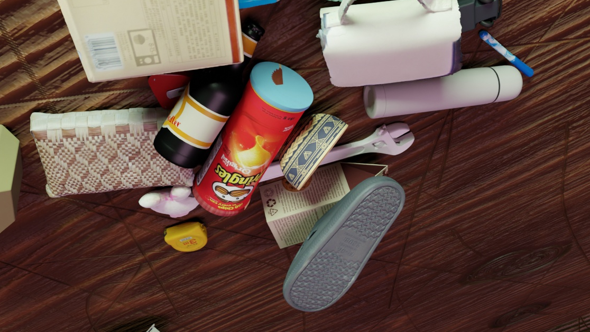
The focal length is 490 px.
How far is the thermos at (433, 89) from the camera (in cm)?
67.5
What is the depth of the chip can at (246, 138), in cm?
63.7
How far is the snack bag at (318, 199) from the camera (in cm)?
80.4
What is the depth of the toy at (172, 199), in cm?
72.6
